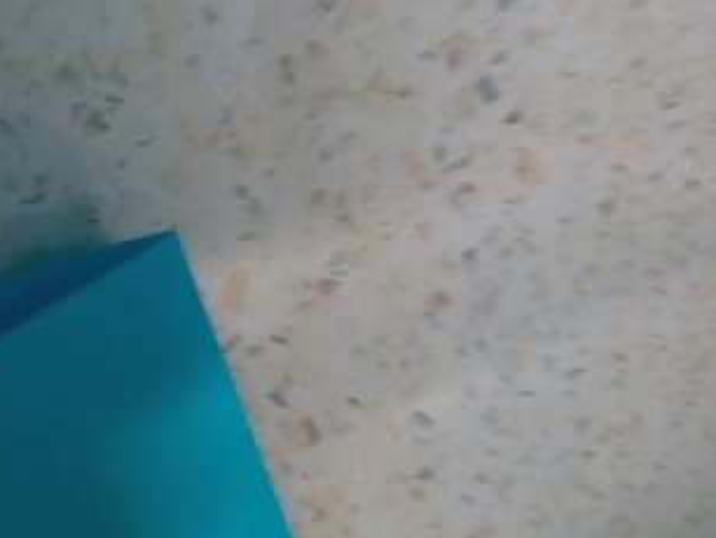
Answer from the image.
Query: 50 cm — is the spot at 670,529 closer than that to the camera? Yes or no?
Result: yes
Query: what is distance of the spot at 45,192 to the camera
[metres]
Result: 0.099 m
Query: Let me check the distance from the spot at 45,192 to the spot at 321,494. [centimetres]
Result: 6.1 cm
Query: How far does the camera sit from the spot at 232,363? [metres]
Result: 0.119 m
